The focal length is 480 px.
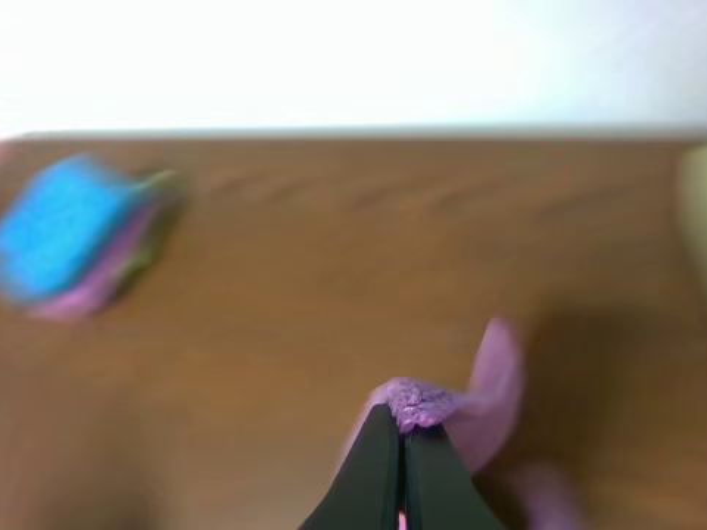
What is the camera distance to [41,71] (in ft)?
2.34

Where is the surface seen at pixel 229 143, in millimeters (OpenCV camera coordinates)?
(-168, -166, 668)

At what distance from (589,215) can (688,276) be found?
0.10 meters

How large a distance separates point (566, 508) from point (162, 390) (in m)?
0.40

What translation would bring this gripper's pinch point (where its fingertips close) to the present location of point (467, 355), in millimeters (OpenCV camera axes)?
(94, 46, 322)

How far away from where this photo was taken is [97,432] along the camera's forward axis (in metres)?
0.52

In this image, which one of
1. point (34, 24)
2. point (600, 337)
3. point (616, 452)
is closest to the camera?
point (616, 452)

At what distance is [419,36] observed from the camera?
45.2 cm

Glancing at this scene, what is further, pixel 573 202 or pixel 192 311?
pixel 192 311

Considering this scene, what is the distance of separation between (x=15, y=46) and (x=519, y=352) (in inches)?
29.96

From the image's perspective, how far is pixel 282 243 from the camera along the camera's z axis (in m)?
0.55

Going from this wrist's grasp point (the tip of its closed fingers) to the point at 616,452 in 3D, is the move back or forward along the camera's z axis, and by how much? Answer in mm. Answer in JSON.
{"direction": "forward", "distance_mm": 249}

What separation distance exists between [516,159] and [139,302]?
1.508 feet

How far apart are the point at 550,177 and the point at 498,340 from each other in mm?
183

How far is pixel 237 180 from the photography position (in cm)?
62.6

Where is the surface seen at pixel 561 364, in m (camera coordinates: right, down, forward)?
(0.175, 0.083, 0.386)

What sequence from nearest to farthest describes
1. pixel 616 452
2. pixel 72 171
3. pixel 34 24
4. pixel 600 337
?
1. pixel 616 452
2. pixel 600 337
3. pixel 72 171
4. pixel 34 24

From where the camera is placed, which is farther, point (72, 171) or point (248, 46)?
point (72, 171)

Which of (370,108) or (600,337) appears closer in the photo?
(600,337)

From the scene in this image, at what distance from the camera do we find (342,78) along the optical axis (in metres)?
0.53

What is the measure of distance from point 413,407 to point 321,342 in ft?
1.29

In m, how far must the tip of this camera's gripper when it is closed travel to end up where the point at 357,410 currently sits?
0.35

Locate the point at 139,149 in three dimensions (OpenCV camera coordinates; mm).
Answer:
(-313, -170, 730)

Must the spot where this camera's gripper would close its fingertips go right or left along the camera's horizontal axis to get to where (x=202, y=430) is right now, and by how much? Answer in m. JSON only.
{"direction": "left", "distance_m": 0.152}

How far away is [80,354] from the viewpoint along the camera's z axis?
1.888 ft

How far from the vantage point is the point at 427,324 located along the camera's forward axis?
44.4cm

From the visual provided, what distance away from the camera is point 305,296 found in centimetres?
50.6
